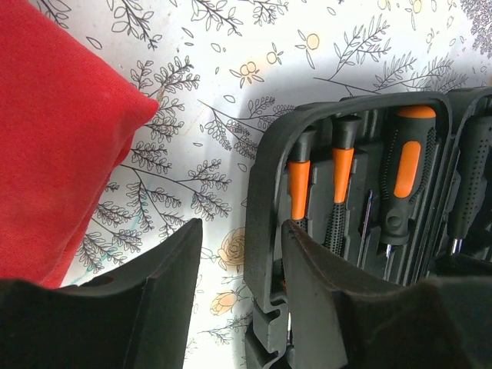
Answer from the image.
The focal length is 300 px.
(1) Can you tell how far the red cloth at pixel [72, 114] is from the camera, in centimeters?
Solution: 9.1
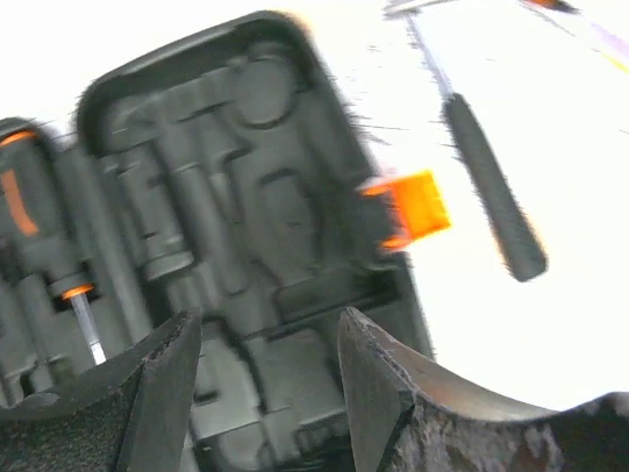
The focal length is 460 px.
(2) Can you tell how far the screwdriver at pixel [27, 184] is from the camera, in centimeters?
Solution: 25.4
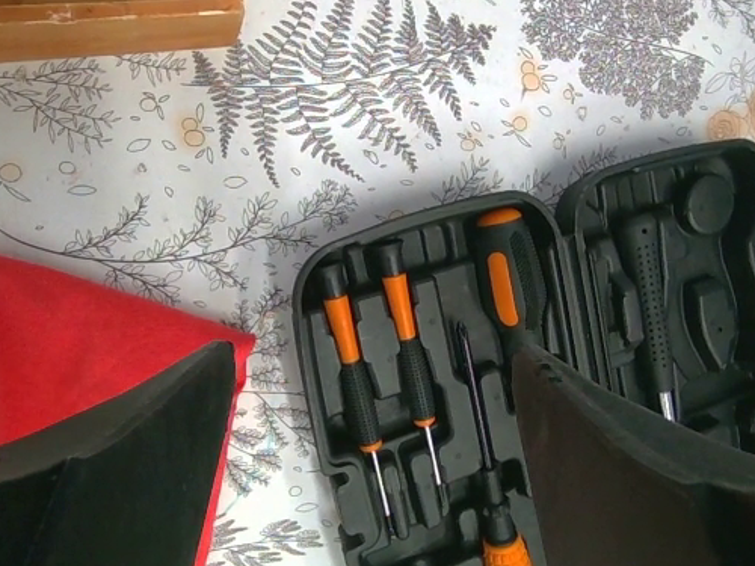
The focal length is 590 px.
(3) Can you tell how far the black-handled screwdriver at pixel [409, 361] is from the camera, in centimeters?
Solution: 28.4
